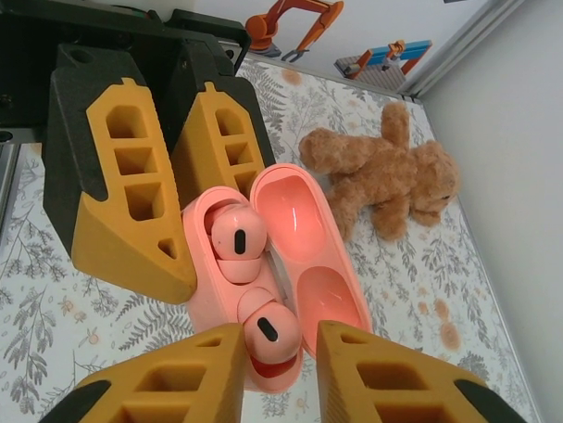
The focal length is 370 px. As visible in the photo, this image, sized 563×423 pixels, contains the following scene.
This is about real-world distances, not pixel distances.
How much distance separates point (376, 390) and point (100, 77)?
105 mm

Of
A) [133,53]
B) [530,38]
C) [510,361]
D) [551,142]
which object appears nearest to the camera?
[133,53]

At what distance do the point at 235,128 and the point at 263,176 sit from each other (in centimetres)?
3.4

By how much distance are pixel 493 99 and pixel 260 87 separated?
47.5cm

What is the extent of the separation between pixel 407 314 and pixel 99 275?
508 millimetres

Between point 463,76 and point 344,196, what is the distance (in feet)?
1.684

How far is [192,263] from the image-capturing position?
0.342 ft

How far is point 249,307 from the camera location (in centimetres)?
10.0

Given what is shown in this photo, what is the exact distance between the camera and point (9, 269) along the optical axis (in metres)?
0.354

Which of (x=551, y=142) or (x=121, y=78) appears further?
(x=551, y=142)

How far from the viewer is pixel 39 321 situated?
1.136 feet

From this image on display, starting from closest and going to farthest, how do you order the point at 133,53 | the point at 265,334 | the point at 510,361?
the point at 265,334, the point at 133,53, the point at 510,361

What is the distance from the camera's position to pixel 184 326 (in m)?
0.400

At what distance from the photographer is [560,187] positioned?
605 mm

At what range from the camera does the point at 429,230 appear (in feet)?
2.095

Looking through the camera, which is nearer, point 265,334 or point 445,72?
point 265,334

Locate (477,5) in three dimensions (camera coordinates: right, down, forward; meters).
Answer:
(0.372, -0.392, 0.685)

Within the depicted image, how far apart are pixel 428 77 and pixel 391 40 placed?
0.453 feet

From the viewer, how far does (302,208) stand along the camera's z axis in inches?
4.25

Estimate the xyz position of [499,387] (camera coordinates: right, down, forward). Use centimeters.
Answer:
(32.9, 26.5, 55.2)

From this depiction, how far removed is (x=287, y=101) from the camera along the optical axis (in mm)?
632

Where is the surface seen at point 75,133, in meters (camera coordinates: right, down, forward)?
(-0.054, -0.021, 0.094)

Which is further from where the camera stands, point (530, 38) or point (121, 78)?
point (530, 38)
